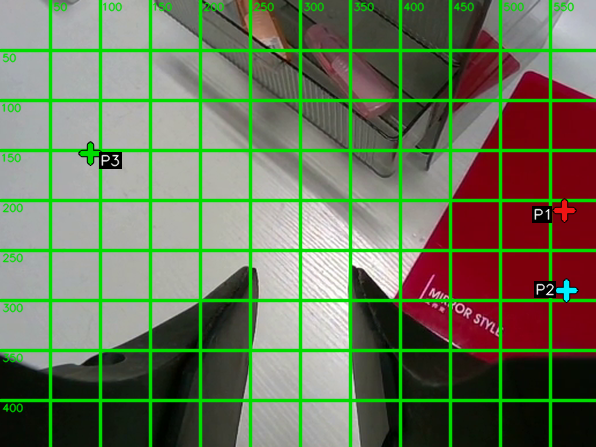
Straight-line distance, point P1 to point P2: 2.4 in.
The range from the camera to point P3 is 15.2 in.
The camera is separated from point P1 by 12.7 in.
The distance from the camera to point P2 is 11.8 in.
